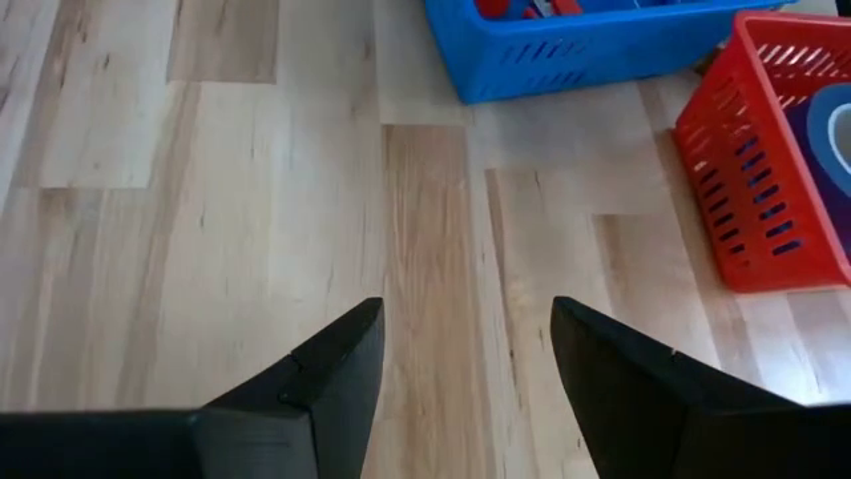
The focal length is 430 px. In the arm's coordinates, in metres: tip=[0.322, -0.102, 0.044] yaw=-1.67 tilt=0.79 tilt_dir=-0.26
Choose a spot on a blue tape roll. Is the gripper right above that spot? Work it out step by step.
Blue tape roll: at (819, 117)
Spot straight below the gripper: (438, 349)
Gap right in the image ≈ 0.137 m
Gap up in the image ≈ 0.080 m
Image right, in the arm's axes = (cos(yaw), sin(yaw)) = (cos(-1.67), sin(-1.67)) = (-0.099, -0.995)
Image up, in the arm's axes = (-sin(yaw), cos(yaw)) = (0.995, -0.099)
Move = gap right * image right + gap up * image up = 0.137 * (-0.099, -0.995) + 0.080 * (0.995, -0.099) = (0.066, -0.144) m
Target = tip + move = (0.322, -0.102) + (0.066, -0.144) = (0.388, -0.246) m
Length of the move = sqrt(0.066^2 + (-0.144)^2) = 0.158 m
Lined up (within 0.02 m)? 0.158 >= 0.02, so no
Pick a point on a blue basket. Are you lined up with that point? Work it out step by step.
Blue basket: at (521, 57)
Spot straight below the gripper: (438, 349)
Gap right in the image ≈ 0.026 m
Gap up in the image ≈ 0.108 m
Image right, in the arm's axes = (cos(yaw), sin(yaw)) = (cos(-1.67), sin(-1.67)) = (-0.099, -0.995)
Image up, in the arm's axes = (-sin(yaw), cos(yaw)) = (0.995, -0.099)
Move = gap right * image right + gap up * image up = 0.026 * (-0.099, -0.995) + 0.108 * (0.995, -0.099) = (0.105, -0.037) m
Target = tip + move = (0.322, -0.102) + (0.105, -0.037) = (0.427, -0.139) m
Length of the move = sqrt(0.105^2 + (-0.037)^2) = 0.111 m
Lined up (within 0.02 m)? 0.111 >= 0.02, so no
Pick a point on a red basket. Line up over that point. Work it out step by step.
Red basket: at (785, 59)
Spot straight below the gripper: (438, 349)
Gap right in the image ≈ 0.147 m
Gap up in the image ≈ 0.121 m
Image right, in the arm's axes = (cos(yaw), sin(yaw)) = (cos(-1.67), sin(-1.67)) = (-0.099, -0.995)
Image up, in the arm's axes = (-sin(yaw), cos(yaw)) = (0.995, -0.099)
Move = gap right * image right + gap up * image up = 0.147 * (-0.099, -0.995) + 0.121 * (0.995, -0.099) = (0.106, -0.158) m
Target = tip + move = (0.322, -0.102) + (0.106, -0.158) = (0.428, -0.260) m
Length of the move = sqrt(0.106^2 + (-0.158)^2) = 0.190 m
Lined up already (within 0.02 m)? 0.190 >= 0.02, so no
